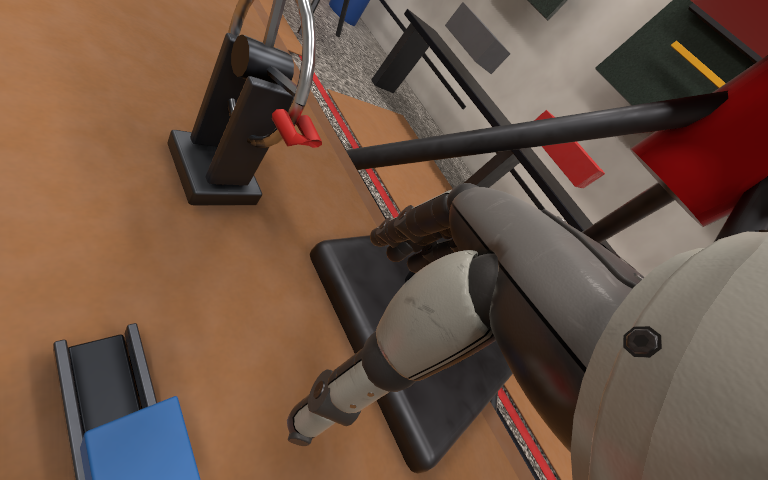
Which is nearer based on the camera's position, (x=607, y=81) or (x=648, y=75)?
(x=648, y=75)

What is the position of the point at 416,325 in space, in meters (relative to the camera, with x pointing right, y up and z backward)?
(0.008, -0.021, -0.080)

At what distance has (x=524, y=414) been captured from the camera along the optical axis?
76.41 inches

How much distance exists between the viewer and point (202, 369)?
340 mm

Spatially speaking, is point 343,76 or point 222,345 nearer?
point 222,345

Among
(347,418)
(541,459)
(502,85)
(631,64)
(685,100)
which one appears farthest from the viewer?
(502,85)

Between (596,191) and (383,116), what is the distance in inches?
89.61

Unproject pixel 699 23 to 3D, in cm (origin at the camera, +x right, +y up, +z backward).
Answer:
(241.2, 165.5, -244.2)

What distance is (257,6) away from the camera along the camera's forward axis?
3.092ft

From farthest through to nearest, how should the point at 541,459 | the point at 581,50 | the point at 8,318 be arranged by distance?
the point at 581,50
the point at 541,459
the point at 8,318

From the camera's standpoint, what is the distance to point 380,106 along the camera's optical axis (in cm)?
341.4

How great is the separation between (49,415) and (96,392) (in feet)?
0.10

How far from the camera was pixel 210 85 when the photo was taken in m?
0.41

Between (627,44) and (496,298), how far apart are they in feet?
12.32

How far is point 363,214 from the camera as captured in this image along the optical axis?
680mm

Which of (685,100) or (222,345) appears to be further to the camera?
(685,100)

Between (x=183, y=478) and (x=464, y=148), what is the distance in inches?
33.39

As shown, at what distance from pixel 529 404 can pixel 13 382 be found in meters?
2.35

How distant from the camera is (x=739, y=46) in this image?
2274 millimetres

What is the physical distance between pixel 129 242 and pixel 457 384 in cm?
49.2

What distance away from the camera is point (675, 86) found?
8.392 ft

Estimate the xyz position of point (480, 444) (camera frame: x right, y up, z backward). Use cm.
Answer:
(15.8, -33.4, -52.2)

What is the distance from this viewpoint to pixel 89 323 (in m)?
0.30
